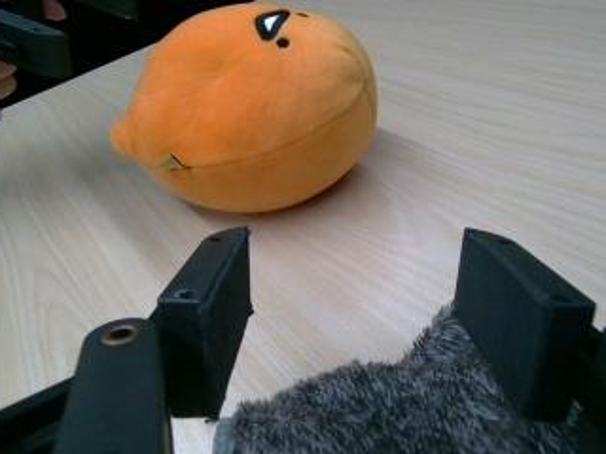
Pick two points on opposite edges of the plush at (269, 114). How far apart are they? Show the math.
True span ≈ 12.3 cm
Edge pixels: (150, 54), (357, 160)
Span in pixels = √((357 − 150)² + (160 − 54)²) = 233 px
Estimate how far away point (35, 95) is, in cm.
51.6
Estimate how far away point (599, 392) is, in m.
0.063
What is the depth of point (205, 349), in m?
0.070
